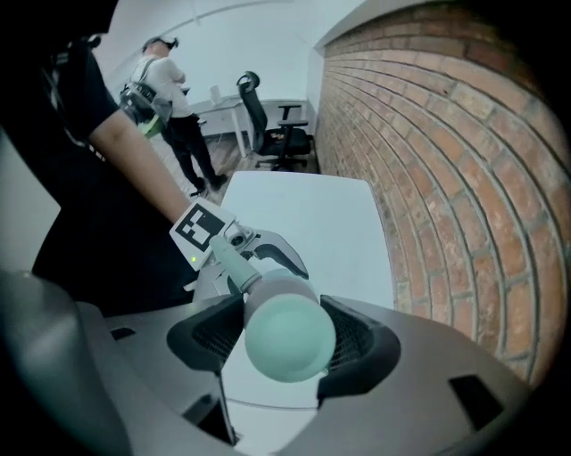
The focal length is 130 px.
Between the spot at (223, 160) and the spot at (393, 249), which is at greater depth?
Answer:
The spot at (223, 160) sits farther back.
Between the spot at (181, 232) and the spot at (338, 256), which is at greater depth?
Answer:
The spot at (338, 256) sits farther back.
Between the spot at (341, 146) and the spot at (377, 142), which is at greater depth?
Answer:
The spot at (341, 146) sits farther back.
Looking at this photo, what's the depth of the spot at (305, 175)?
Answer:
Depth: 20.8 in.
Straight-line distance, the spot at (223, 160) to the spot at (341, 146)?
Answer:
~64.2 in
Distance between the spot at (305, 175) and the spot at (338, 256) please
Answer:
Approximately 13.7 in.
